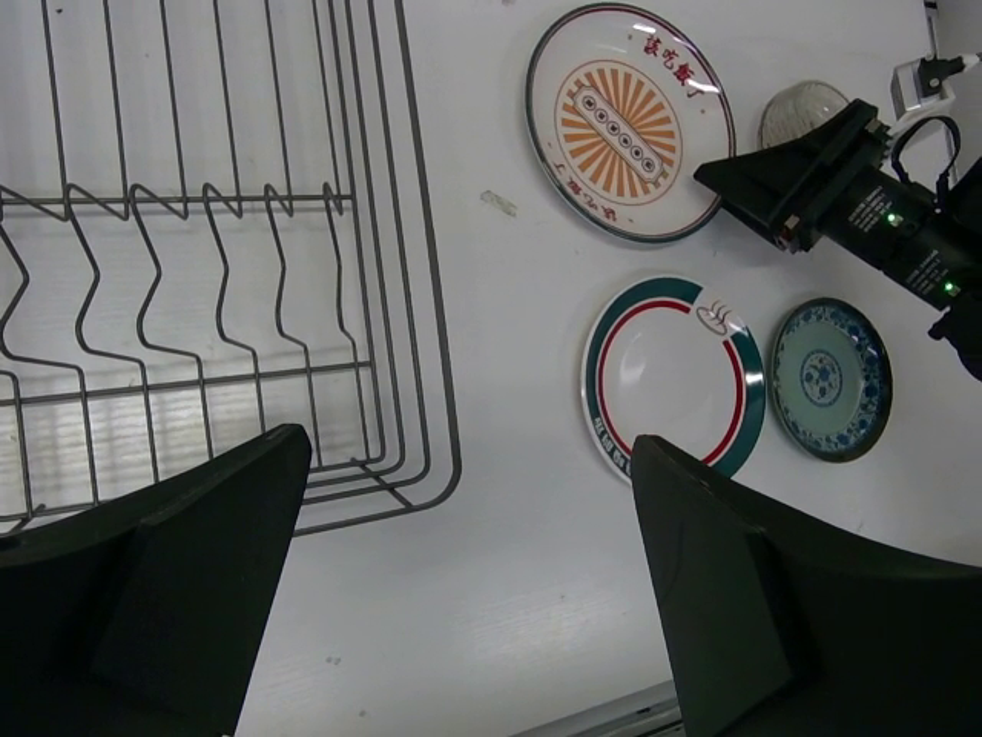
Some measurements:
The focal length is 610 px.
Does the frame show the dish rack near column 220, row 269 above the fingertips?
yes
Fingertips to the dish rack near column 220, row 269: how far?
29.3 centimetres
